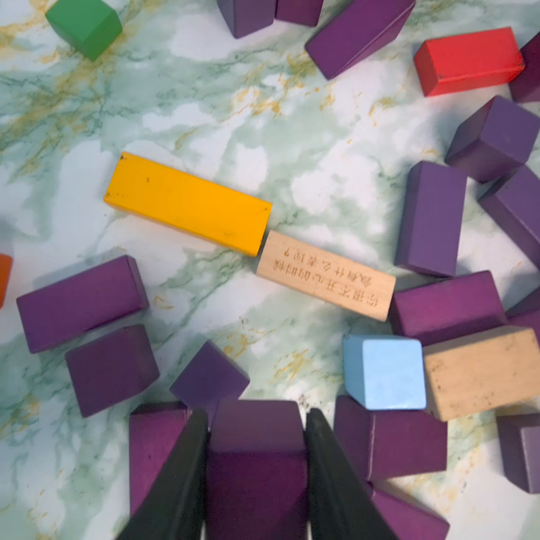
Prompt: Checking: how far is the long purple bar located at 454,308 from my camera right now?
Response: It's about 16.8cm away.

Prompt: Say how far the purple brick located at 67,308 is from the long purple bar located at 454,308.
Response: Just about 20.9cm.

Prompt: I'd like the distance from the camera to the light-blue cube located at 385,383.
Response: About 14.5cm from the camera.

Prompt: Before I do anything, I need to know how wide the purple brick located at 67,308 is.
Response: Maybe 2.9cm.

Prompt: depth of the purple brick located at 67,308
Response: 15.7cm or so.

